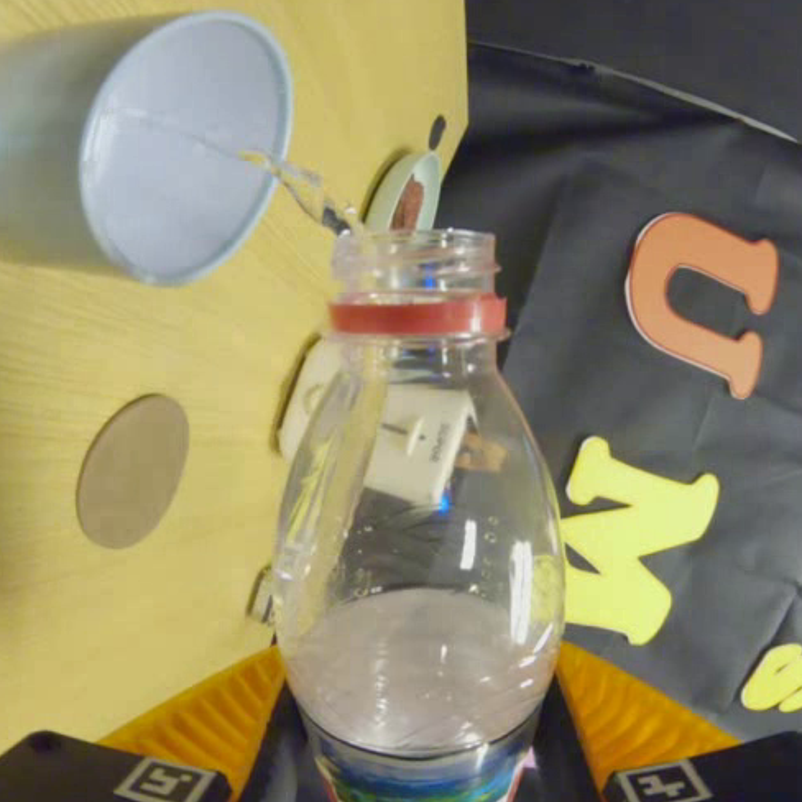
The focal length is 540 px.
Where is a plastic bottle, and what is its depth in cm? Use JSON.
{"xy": [421, 553], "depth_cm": 9.1}
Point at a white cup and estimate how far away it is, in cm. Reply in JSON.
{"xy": [55, 161], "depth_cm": 8.6}
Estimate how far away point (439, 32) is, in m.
0.48
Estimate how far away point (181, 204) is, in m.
0.13
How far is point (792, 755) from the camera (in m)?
0.06
